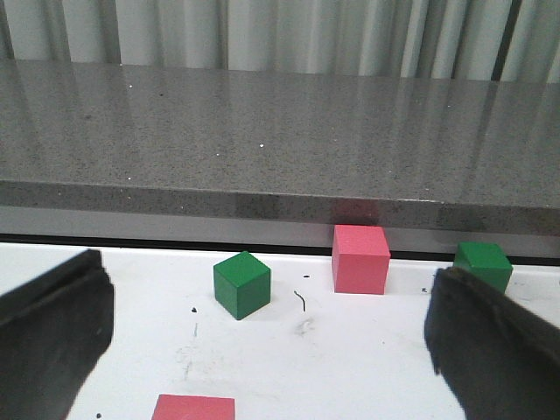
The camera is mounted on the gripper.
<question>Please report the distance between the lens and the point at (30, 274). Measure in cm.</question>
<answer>54.3 cm</answer>
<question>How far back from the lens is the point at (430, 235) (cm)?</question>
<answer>57.2 cm</answer>
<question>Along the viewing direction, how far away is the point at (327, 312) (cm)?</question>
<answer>49.9 cm</answer>
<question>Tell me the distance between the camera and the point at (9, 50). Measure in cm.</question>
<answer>113.7 cm</answer>
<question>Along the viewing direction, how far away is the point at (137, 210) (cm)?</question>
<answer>57.0 cm</answer>
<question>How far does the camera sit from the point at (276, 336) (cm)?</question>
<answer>46.5 cm</answer>
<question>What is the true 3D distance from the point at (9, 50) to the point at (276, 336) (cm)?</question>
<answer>111.1 cm</answer>
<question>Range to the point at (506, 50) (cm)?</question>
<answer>108.2 cm</answer>
